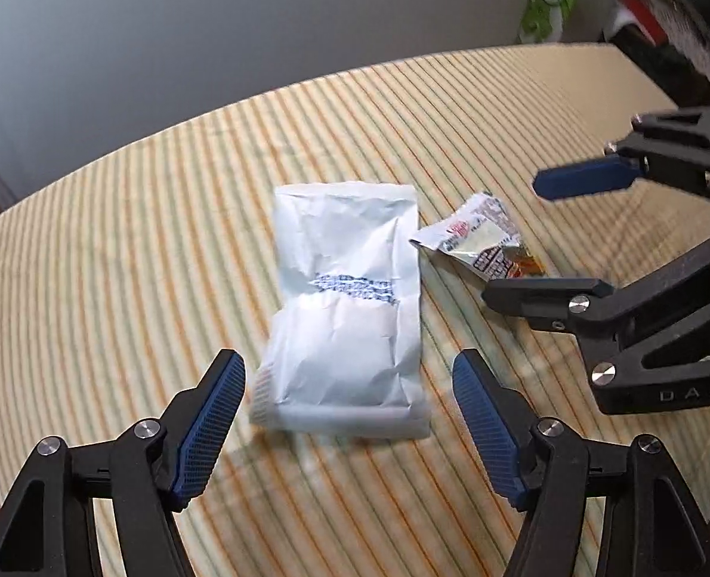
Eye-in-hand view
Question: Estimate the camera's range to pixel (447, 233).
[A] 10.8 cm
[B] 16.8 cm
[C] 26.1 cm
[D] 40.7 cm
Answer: [B] 16.8 cm

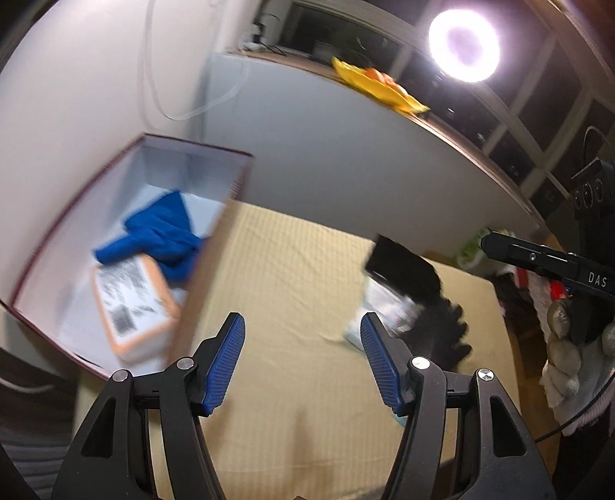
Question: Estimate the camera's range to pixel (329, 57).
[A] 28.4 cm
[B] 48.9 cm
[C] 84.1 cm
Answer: [C] 84.1 cm

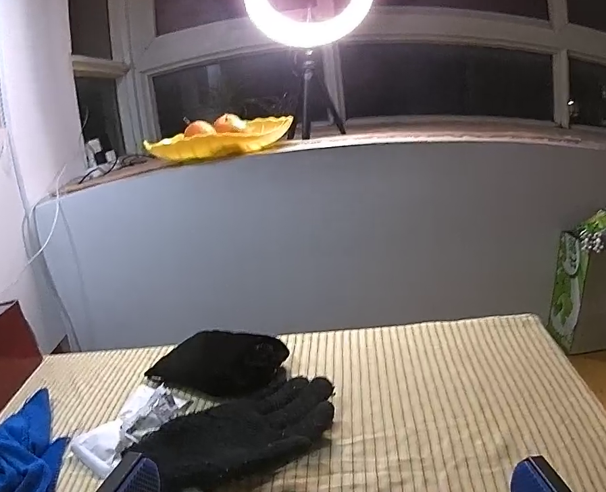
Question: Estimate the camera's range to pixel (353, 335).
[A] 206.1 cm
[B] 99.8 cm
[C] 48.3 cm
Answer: [C] 48.3 cm

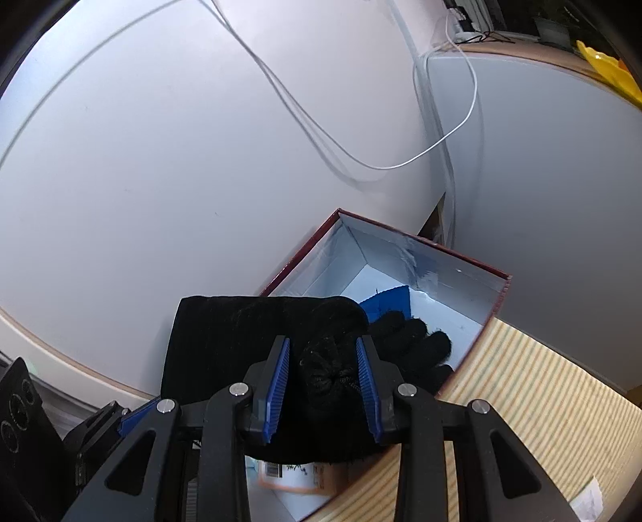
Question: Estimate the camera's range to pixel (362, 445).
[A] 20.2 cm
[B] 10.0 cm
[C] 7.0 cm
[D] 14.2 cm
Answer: [B] 10.0 cm

